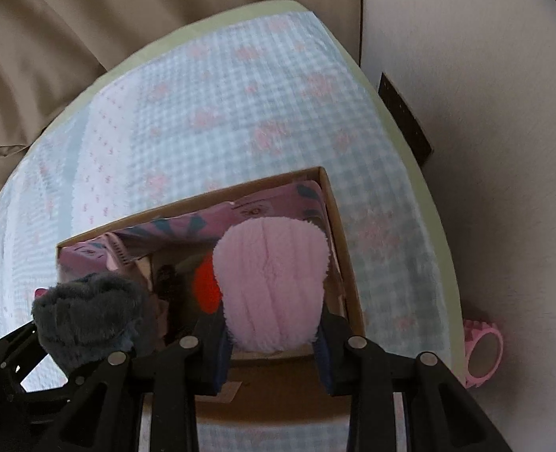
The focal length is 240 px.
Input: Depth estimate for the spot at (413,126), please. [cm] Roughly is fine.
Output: 45 cm
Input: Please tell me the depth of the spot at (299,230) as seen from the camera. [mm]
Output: 93 mm
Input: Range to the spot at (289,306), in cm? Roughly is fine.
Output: 9 cm
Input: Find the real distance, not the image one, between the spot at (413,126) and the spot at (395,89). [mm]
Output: 101 mm
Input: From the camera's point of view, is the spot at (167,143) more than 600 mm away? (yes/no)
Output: No
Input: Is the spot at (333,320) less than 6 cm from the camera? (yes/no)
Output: No
